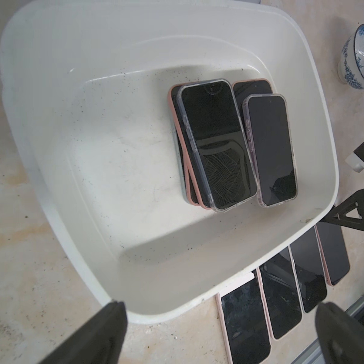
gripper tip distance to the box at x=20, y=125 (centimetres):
17.2
